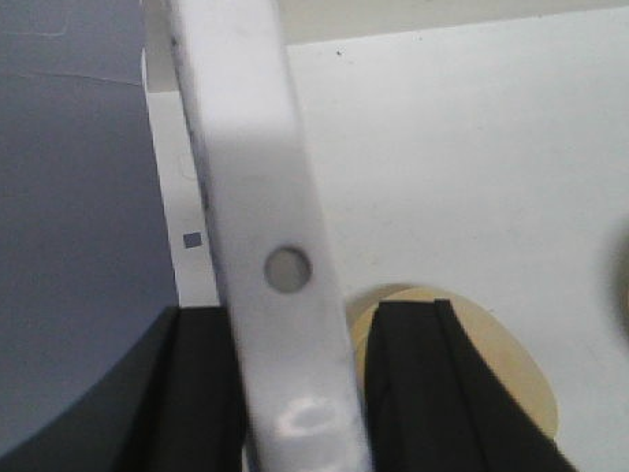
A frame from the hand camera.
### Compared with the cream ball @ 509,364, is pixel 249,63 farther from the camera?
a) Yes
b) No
b

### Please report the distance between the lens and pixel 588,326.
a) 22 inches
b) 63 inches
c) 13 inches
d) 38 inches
c

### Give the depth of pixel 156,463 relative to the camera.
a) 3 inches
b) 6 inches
a

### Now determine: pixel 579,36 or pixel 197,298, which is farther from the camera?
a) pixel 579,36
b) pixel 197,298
a

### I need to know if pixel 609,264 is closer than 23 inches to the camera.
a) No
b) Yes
b

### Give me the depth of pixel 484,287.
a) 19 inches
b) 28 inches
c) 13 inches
c

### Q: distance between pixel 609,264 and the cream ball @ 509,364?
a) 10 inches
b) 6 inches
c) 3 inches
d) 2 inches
c

